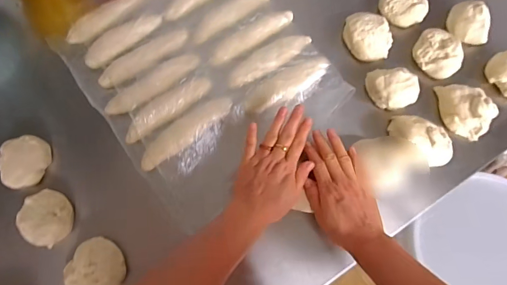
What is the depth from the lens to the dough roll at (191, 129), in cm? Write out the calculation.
Opposite edges: (141, 168), (229, 97)
Actual size across the view: about 17.6 cm
Size in the image = sqrt((229 - 141)^2 + (168 - 97)^2) = 113 px
Focal length: about 350 px
Depth = focal length * actual size / size in the image = 350 * 17.6 / 113 = 54.5 cm
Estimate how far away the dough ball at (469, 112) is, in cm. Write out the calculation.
Opposite edges: (438, 112), (498, 112)
Actual size across the view: about 9.2 cm
Size in the image = 498 - 438 = 60 px
Depth = focal length * actual size / size in the image = 350 * 9.2 / 60 = 53.7 cm
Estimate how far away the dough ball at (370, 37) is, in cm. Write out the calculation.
Opposite edges: (342, 37), (392, 37)
Actual size across the view: about 8.7 cm
Size in the image = 392 - 342 = 50 px
Depth = focal length * actual size / size in the image = 350 * 8.7 / 50 = 60.9 cm
